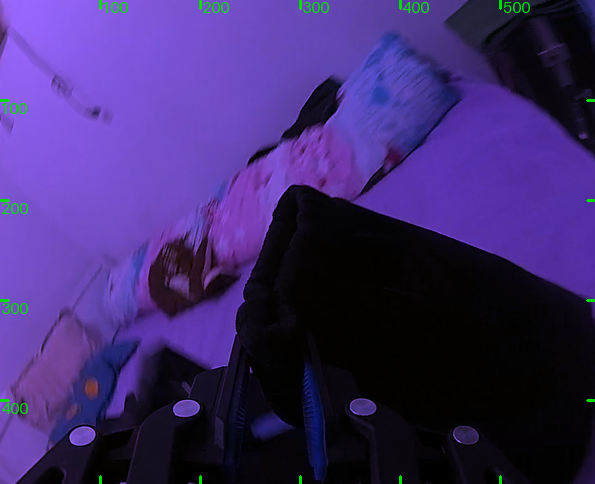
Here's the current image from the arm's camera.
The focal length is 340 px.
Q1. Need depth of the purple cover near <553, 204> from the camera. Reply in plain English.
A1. I'd estimate 0.386 m.

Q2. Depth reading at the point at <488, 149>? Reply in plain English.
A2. It's 0.579 m away.

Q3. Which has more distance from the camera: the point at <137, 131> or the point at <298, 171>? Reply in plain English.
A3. The more distant is the point at <137, 131>.

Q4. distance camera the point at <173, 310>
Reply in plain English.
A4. The camera is 1.253 m from the point at <173, 310>.

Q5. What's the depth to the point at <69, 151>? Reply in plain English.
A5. Around 1.433 m.

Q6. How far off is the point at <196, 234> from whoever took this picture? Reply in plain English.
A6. 1.321 m or so.

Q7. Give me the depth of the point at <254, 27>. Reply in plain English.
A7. It's 1.032 m away.

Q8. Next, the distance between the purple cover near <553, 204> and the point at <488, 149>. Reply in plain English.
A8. It's about 0.231 m.

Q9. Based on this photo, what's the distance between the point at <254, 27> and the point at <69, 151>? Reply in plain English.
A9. The distance is about 1.146 m.

